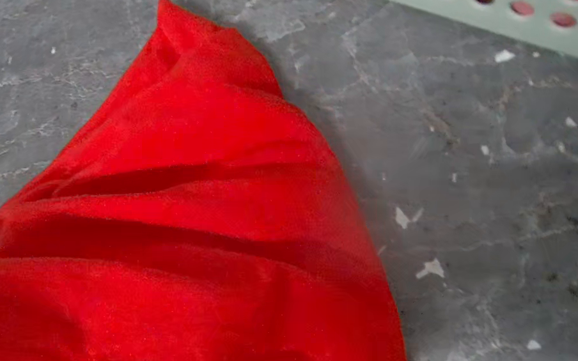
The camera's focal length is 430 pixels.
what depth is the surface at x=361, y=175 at I'd say 8.1 in.
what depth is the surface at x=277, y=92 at I'd say 8.8 in.
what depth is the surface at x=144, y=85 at I'd say 9.6 in.
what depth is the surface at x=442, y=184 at I'd say 7.6 in.
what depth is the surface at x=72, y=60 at I'd say 11.1 in.
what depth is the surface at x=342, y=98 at I'd say 8.6 in.
